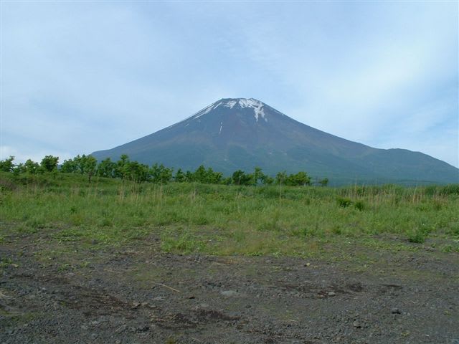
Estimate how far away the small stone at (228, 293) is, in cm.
395.9
